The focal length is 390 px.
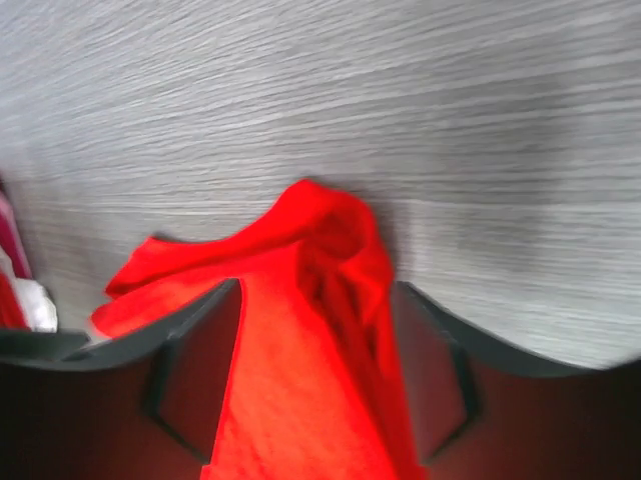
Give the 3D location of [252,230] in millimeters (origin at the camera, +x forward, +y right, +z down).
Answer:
(219, -39, -5)

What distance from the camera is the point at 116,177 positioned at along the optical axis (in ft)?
0.95

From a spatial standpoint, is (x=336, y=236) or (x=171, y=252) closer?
(x=336, y=236)

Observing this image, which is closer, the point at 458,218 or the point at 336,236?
the point at 458,218

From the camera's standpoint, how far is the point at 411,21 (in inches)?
5.75

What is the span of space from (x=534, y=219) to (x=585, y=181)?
0.02 meters

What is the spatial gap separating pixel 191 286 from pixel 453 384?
19.0 cm

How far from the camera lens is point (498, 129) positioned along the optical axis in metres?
0.14

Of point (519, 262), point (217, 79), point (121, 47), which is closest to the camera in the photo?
point (519, 262)

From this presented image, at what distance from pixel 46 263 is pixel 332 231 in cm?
38.2

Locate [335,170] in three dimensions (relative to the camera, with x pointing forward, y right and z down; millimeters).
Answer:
(184, 6, -32)

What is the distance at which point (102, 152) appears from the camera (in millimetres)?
291

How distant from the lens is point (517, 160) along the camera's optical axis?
5.52 inches

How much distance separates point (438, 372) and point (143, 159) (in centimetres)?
24.6

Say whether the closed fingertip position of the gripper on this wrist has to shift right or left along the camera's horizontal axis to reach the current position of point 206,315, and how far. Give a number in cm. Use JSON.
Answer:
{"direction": "left", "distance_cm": 2.7}

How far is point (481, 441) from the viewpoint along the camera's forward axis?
65 millimetres

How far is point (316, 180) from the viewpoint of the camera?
191mm

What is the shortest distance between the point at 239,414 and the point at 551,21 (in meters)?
0.25

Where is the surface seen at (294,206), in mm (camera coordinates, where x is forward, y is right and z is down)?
(194, -13, -16)

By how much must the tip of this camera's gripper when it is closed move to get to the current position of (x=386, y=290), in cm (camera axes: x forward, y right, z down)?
(2.3, 3.1, 0.4)

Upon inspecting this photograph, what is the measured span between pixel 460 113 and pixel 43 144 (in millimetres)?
355

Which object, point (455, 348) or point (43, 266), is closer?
point (455, 348)

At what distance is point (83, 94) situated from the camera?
28.2cm

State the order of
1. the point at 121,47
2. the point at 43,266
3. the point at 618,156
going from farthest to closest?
the point at 43,266 → the point at 121,47 → the point at 618,156

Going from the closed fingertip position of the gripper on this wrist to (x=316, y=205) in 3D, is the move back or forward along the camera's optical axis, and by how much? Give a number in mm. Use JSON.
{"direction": "forward", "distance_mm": 36}

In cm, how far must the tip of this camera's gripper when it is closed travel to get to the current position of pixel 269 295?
5.0

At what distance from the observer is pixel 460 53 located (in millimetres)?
140
